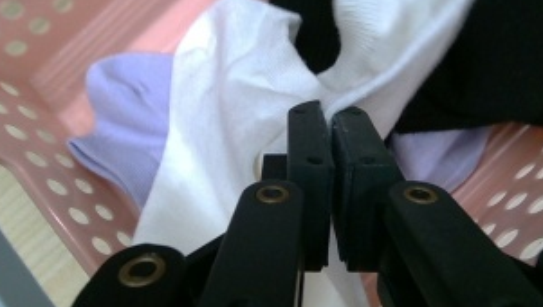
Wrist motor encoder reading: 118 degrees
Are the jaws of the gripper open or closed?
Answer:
The jaws of the gripper are closed or very nearly closed, with their tips close together.
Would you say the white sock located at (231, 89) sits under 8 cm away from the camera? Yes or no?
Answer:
no
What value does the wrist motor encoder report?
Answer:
The wrist motor encoder reports 118 degrees.
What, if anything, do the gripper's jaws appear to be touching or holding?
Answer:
The gripper's jaws appear to be at the white fabric, though it is not clear whether they are gripping it.
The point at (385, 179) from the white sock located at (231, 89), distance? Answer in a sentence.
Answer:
Measured in 3D, the distance from the point at (385, 179) to the white sock located at (231, 89) is 9.1 cm.
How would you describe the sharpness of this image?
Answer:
The image is somewhat soft and low in resolution, although the main objects remain recognisable.
